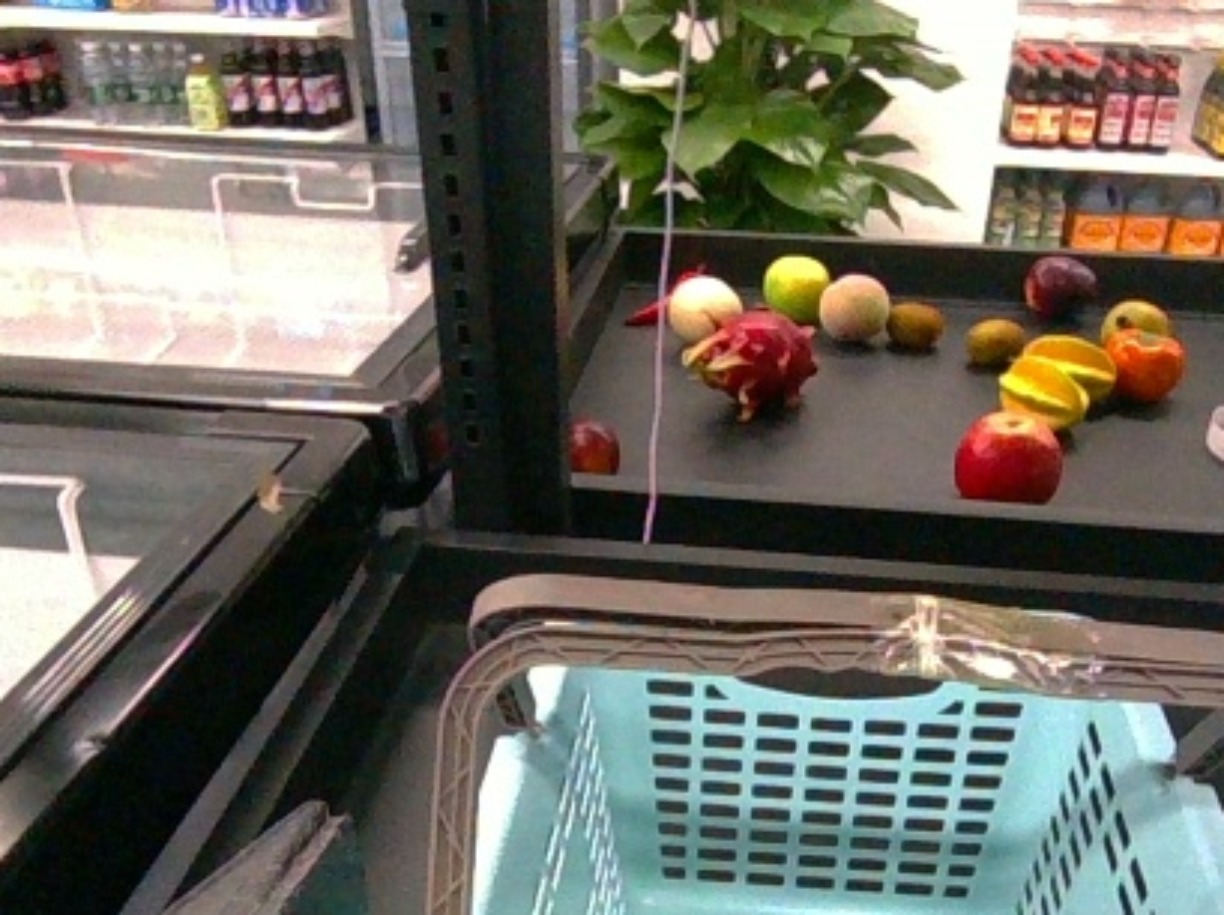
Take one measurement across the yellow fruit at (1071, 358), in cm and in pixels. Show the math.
Physical size ≈ 9.4 cm
Edge pixels: (1041, 338), (1114, 386)
Apparent size = √((1114 - 1041)² + (386 - 338)²) = 87 px
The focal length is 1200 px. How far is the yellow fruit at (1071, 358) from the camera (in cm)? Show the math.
Depth = focal length × physical size / apparent size = 1200 × 9.4 / 87 = 129.7 cm
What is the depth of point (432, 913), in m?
0.388
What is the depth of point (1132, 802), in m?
0.517
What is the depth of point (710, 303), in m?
1.325
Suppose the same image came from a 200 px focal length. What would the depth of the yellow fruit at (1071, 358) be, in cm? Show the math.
Depth = focal length × physical size / apparent size = 200 × 9.4 / 87 = 21.6 cm
